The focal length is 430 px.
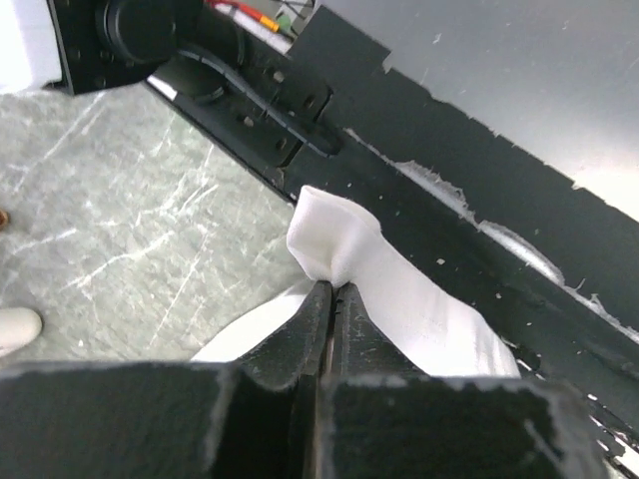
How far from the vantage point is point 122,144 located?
0.381m

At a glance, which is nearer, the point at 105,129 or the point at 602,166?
the point at 602,166

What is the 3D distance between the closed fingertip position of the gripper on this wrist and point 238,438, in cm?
11.1

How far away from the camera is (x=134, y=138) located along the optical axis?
376mm

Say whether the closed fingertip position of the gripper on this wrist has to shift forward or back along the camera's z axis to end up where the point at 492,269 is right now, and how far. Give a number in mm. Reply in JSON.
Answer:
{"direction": "forward", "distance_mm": 111}

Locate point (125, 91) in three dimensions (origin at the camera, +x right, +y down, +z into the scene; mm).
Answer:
(-165, -127, 382)

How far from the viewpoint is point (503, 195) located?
0.843 feet

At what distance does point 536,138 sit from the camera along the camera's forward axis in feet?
0.824

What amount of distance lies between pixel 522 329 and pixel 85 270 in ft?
1.169

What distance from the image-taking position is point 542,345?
0.812ft

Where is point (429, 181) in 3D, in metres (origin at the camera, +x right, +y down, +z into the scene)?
(0.072, -0.038, 0.275)

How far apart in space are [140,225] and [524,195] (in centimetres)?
29.7

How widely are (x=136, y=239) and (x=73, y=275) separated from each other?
0.077 m

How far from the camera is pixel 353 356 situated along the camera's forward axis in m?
0.083

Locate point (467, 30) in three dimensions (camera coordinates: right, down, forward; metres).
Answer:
(0.096, -0.135, 0.270)

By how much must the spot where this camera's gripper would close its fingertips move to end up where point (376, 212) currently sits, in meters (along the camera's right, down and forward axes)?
(0.032, -0.037, 0.143)

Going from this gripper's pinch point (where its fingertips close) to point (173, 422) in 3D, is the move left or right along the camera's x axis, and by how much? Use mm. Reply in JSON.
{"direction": "left", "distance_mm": 18}

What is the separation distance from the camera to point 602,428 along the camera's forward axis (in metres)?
0.234

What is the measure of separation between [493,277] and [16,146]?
444 millimetres

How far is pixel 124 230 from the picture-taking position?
377mm

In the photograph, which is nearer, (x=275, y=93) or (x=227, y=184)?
(x=275, y=93)

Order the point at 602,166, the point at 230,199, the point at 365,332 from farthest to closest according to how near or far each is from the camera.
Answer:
1. the point at 230,199
2. the point at 602,166
3. the point at 365,332

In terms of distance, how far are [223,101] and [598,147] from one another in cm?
25.9

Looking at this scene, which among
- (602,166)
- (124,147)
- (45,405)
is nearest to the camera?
(45,405)

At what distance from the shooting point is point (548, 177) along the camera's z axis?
0.247 m

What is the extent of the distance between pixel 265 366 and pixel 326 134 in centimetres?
24.2
